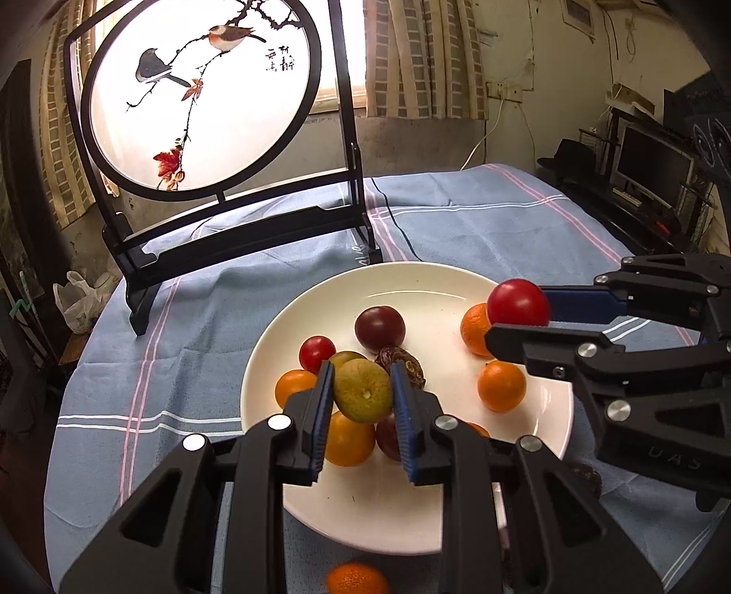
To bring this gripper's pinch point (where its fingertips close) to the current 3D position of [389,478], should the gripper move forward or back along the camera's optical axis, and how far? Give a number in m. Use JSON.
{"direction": "forward", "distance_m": 0.032}

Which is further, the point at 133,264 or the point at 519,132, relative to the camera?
the point at 519,132

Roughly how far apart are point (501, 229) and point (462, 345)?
0.25 m

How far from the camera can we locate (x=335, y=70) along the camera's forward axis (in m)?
0.23

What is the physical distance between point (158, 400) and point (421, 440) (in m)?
0.27

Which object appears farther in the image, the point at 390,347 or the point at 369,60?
the point at 369,60

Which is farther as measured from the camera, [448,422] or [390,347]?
[390,347]

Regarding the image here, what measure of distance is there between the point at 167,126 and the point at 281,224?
20.1 cm

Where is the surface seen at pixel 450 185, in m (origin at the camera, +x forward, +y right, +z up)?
(0.515, 0.179, 0.232)

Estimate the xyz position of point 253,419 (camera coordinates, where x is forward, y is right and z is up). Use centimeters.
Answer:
(17.7, -7.7, -8.5)

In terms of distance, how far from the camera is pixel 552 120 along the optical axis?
0.87 metres

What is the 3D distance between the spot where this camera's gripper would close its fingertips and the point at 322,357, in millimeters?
90

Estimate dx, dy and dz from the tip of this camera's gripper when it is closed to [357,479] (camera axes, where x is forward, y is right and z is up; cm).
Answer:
(3.3, -0.2, -8.7)

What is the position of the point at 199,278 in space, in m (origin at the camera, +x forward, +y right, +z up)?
(0.361, -0.236, 0.033)

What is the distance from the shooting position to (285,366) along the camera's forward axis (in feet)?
0.75

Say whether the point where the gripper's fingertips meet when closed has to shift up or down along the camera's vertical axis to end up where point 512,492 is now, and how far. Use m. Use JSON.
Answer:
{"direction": "down", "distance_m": 0.020}

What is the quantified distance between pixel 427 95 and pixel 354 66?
0.30m

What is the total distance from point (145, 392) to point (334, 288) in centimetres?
23.8

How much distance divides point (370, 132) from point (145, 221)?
3.230ft

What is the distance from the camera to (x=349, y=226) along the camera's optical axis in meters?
0.37

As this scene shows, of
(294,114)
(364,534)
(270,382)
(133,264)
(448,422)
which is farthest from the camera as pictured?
(133,264)

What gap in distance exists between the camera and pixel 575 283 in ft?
0.94

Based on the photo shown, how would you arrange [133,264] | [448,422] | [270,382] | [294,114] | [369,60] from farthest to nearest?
[369,60] → [133,264] → [294,114] → [270,382] → [448,422]

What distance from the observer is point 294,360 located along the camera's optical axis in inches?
9.26

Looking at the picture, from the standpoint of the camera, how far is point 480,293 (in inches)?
10.14

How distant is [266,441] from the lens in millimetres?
68

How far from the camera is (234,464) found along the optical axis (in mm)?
65
